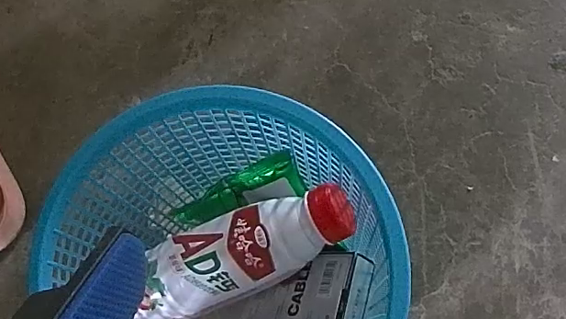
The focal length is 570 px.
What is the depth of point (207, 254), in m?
0.355
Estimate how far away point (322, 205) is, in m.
0.355
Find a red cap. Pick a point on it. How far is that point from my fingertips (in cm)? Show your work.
Where the fingertips would meet: at (371, 231), depth ≈ 12.9 cm
Red cap: at (331, 212), depth ≈ 35.4 cm
Forward = object depth − fingertip depth = 35.4 − 12.9 = 22.5 cm
Right of the fingertips ≈ -2.4 cm
Down from the fingertips ≈ 5.1 cm
Distance = √(forward² + right² + down²) = √(22.5² + (-2.4)² + 5.1²) = 23.2 cm
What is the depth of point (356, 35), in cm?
62.9
